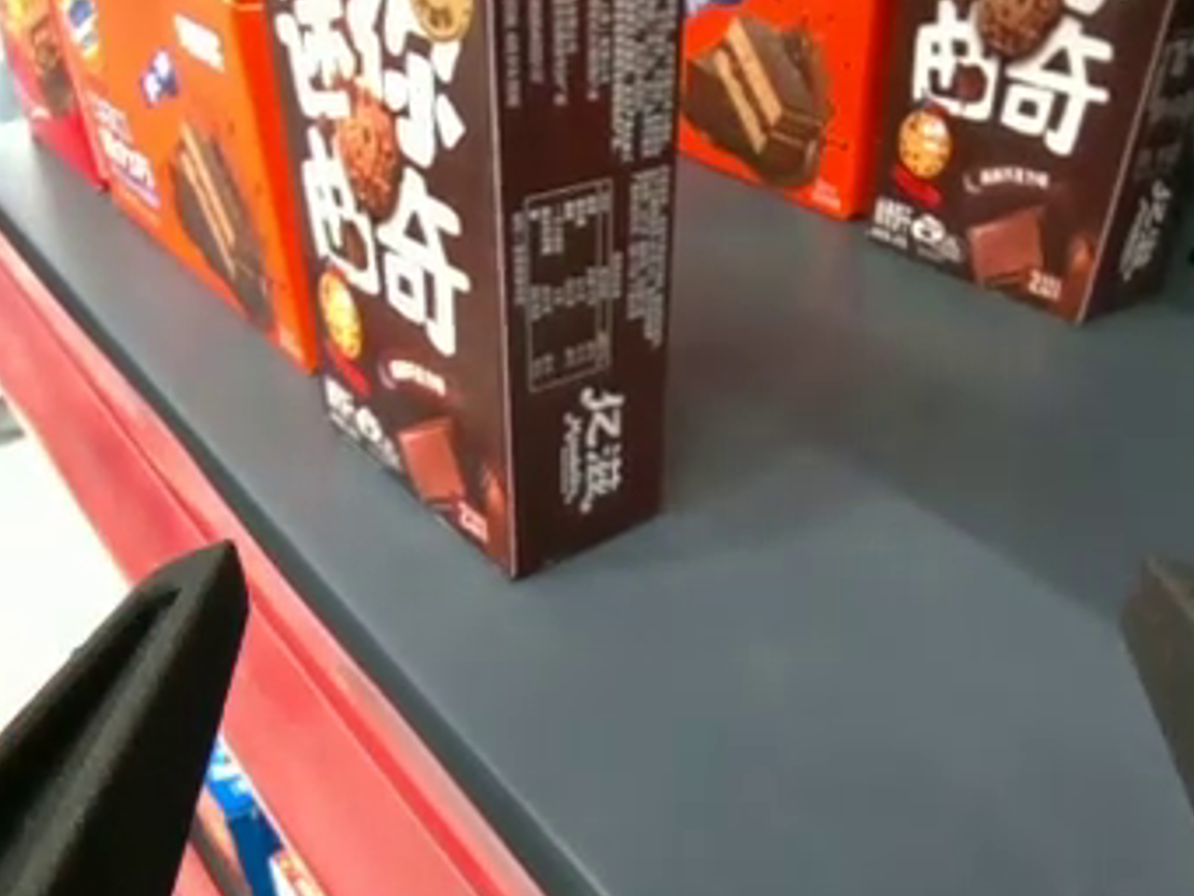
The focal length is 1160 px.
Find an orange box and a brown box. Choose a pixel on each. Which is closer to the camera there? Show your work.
Orange box: at (782, 57), depth ≈ 43.9 cm
Brown box: at (1048, 99), depth ≈ 36.7 cm
Comparison: 36.7 < 43.9
Closer to the camera: brown box
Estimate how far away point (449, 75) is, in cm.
21.7
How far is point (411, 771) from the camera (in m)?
0.24
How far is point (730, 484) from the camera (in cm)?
31.6
